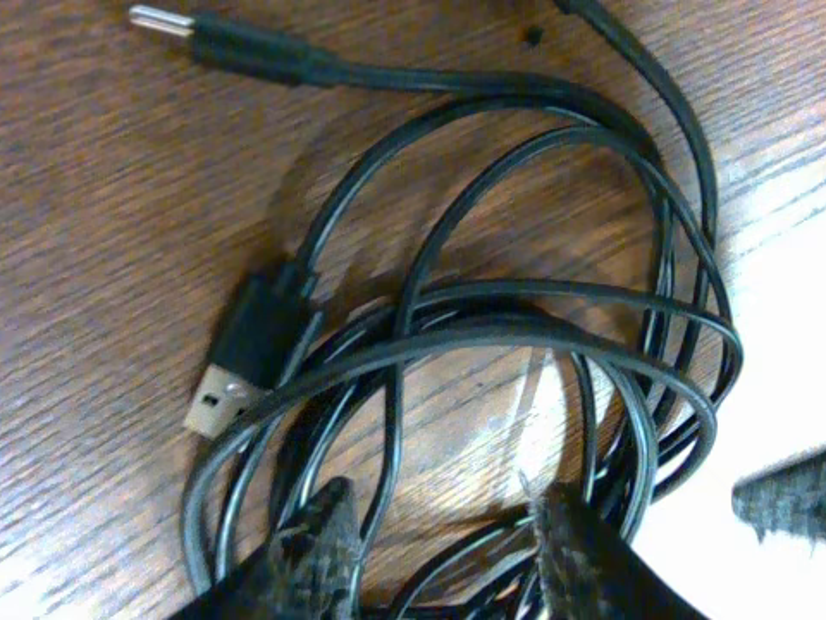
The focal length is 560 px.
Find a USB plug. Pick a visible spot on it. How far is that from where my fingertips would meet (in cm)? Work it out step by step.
Where the fingertips would meet: at (455, 509), depth: about 9.5 cm
USB plug: at (271, 328), depth: about 10.3 cm
Forward = object depth - fingertip depth = 10.3 - 9.5 = 0.8 cm
Right of the fingertips: about -3.4 cm
Down from the fingertips: about -3.1 cm
Total distance = sqrt(forward^2 + right^2 + down^2) = sqrt(0.8^2 + (-3.4)^2 + (-3.1)^2) = 4.7 cm
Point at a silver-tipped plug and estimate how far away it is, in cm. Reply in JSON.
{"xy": [174, 26], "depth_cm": 8.2}
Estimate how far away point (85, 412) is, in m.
0.094
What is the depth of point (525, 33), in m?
0.111
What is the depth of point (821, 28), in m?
0.154
